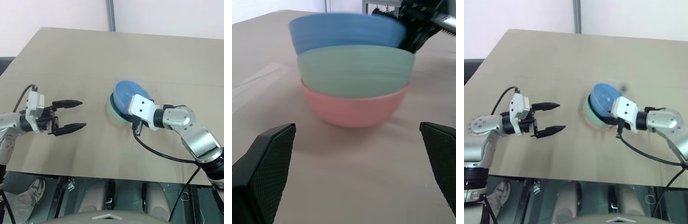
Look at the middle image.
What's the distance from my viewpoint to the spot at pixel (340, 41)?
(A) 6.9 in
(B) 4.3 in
A
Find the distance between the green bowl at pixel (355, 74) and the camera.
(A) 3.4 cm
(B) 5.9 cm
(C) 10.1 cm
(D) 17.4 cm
D
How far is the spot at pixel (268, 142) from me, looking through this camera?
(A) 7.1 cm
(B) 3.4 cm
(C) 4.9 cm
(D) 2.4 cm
A
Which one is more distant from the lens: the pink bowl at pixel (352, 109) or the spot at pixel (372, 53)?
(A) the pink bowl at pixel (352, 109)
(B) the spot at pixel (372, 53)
A
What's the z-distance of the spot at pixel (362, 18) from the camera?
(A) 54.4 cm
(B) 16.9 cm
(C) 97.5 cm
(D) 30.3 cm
B
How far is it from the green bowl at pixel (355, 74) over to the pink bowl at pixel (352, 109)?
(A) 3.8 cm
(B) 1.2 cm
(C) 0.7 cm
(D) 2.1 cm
A
